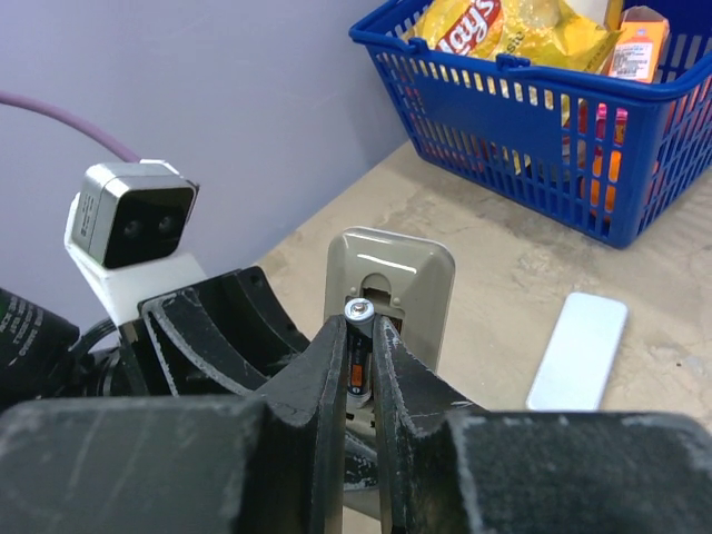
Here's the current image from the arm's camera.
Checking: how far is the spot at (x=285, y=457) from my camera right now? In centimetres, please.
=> 4.1
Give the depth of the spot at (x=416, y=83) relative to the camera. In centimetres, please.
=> 51.3
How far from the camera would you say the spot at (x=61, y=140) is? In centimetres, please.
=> 47.4
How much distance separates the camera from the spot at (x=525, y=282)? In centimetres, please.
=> 46.7
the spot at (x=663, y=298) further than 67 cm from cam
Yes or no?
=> no
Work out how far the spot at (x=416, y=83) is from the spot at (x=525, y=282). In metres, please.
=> 0.261
